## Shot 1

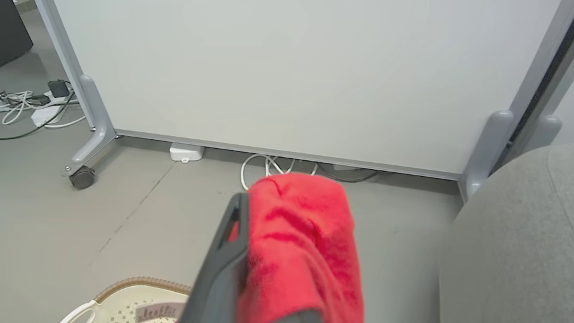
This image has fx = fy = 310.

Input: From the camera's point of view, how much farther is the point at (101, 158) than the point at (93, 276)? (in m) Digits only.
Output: 0.308
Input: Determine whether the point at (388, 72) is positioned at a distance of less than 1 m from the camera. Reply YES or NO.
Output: YES
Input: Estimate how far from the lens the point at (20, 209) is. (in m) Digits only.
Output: 0.726
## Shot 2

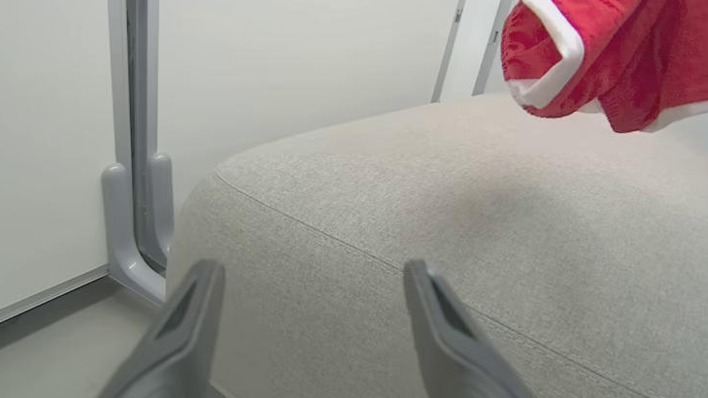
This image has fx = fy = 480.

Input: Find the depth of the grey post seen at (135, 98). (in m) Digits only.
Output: 0.672
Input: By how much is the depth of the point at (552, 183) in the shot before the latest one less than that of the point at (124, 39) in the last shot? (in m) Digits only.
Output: 0.285
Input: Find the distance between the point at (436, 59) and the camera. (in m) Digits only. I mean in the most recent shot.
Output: 1.484
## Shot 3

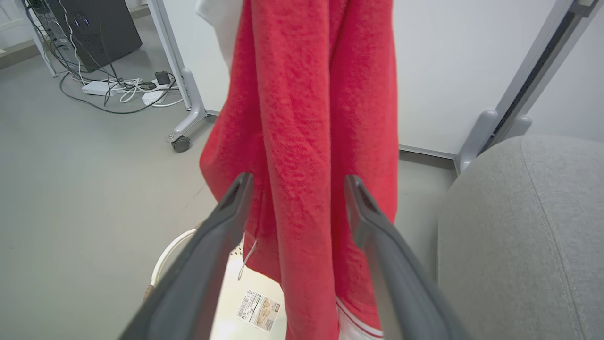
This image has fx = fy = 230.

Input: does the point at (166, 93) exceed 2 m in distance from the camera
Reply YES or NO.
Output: NO
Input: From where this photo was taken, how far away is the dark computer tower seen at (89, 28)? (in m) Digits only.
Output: 1.373
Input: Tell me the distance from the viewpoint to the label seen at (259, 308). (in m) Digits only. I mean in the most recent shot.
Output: 0.483
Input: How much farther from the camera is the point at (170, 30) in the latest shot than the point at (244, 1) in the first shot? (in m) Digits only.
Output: 0.139
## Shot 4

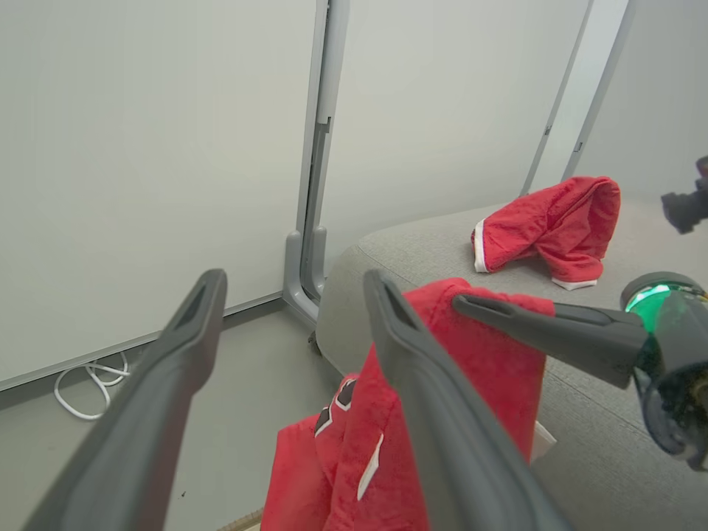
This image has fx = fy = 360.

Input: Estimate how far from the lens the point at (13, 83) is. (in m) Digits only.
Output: 0.393
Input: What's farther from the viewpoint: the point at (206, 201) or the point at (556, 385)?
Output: point at (206, 201)
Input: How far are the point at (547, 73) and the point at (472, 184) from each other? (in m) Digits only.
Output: 0.453
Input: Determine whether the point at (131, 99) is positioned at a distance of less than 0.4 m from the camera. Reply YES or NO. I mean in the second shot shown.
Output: NO
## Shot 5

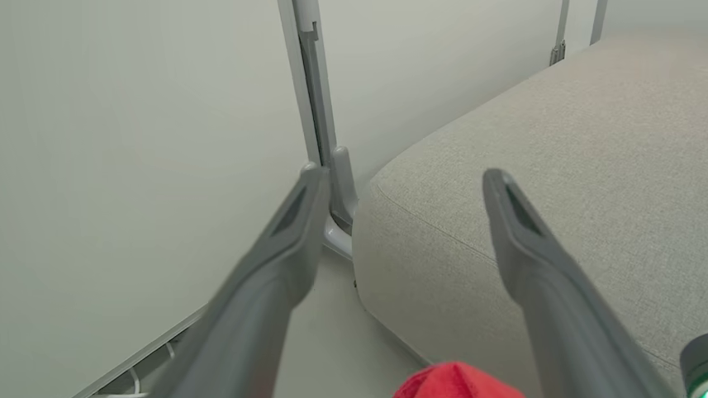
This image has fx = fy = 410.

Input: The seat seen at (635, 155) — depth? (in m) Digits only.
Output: 0.485
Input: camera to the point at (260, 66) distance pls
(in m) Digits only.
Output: 0.666
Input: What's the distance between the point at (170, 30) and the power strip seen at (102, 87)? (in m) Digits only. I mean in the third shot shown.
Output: 0.872
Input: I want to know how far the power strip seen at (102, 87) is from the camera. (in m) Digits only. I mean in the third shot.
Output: 1.263
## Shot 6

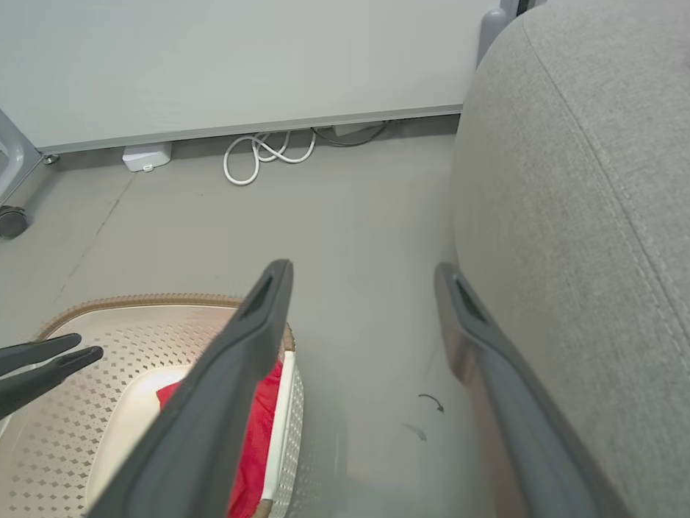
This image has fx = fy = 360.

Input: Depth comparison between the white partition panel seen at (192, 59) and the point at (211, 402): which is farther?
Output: white partition panel seen at (192, 59)
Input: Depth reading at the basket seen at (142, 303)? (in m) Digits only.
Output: 0.394
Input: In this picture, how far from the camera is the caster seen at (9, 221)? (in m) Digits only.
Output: 0.720
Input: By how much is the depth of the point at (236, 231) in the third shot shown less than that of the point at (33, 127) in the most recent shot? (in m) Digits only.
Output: 0.656
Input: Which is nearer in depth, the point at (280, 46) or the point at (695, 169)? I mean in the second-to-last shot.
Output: point at (695, 169)
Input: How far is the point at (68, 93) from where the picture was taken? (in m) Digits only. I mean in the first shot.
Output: 1.187
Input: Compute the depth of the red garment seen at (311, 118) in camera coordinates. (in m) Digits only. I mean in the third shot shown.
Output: 0.090
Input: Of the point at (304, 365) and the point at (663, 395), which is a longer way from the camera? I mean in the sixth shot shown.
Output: point at (304, 365)
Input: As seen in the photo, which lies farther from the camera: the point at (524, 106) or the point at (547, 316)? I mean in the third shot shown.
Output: point at (524, 106)
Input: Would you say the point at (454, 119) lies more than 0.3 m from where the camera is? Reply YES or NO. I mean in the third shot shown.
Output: YES
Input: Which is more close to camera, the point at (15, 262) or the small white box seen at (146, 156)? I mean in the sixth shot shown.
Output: point at (15, 262)
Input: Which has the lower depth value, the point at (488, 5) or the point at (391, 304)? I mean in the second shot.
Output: point at (391, 304)
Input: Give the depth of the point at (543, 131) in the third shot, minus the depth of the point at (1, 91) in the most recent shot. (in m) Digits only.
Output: -0.115
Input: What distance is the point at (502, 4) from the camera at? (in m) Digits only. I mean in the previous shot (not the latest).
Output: 1.026
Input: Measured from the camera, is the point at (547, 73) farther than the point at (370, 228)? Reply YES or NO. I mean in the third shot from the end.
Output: YES
